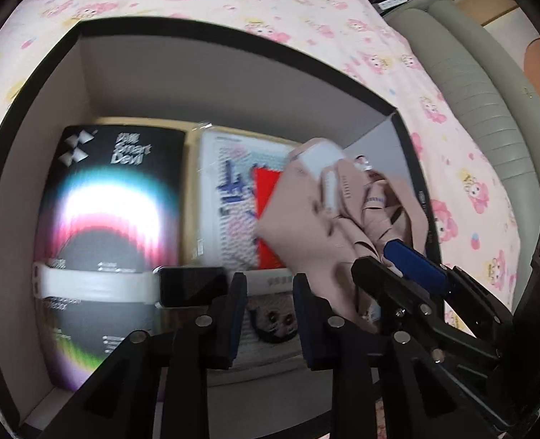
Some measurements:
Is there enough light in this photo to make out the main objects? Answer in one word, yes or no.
Yes
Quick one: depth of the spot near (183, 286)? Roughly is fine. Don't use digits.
four inches
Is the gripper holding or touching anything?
Yes, it appears to be touching a crumpled, pinkish-beige piece of soft material.
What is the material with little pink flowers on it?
It looks like a floral-patterned cloth.
